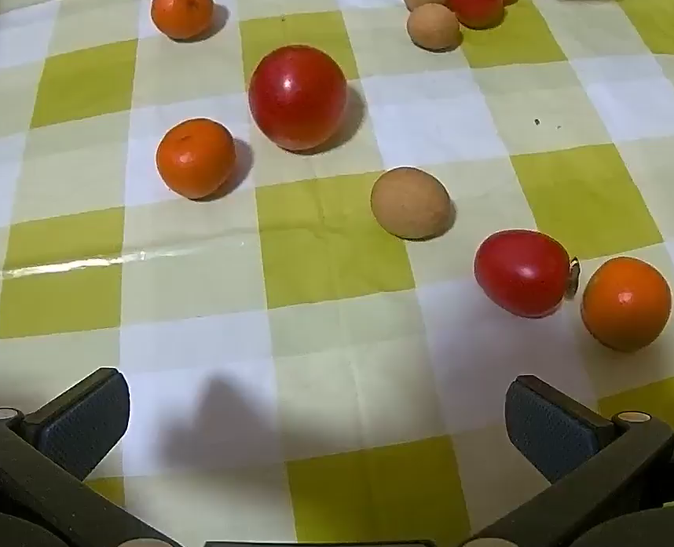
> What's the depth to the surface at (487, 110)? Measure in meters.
0.259 m
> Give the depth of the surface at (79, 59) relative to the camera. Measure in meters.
0.280 m
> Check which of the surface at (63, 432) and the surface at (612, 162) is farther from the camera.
the surface at (612, 162)
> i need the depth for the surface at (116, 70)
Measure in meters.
0.274 m
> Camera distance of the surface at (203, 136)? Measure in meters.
0.221 m
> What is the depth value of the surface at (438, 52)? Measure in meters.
0.277 m
